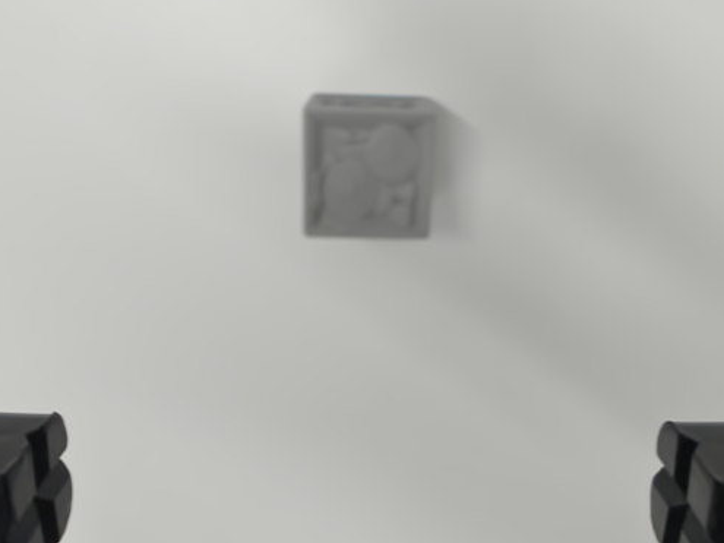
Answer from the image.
Q1. which one closer to camera, the spot at x=149, y=325 or the spot at x=354, y=171?
A1. the spot at x=354, y=171

Q2. which one closer to camera, the spot at x=323, y=212 or the spot at x=454, y=262?
A2. the spot at x=323, y=212

Q3. distance camera the spot at x=578, y=154
A3. 33.7 centimeters

Q4. Depth of the spot at x=440, y=451 from the viewer?
A4. 38.4 centimeters

